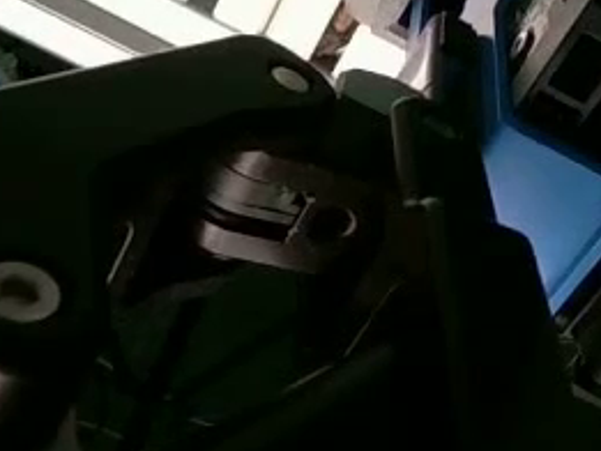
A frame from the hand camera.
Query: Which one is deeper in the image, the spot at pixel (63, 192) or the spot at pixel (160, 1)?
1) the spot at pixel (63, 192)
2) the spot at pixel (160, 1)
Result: 2
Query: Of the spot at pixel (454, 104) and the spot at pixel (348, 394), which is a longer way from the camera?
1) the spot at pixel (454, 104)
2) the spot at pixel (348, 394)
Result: 1
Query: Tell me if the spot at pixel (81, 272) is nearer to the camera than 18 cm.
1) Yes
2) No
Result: 1
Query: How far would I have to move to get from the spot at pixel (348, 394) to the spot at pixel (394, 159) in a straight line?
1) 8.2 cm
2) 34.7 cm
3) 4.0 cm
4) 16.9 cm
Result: 3
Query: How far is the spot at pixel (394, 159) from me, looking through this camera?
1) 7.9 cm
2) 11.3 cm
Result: 2
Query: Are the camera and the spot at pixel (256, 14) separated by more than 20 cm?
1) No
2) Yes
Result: 2
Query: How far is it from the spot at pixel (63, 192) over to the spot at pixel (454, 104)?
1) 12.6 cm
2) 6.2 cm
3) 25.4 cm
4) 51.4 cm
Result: 2
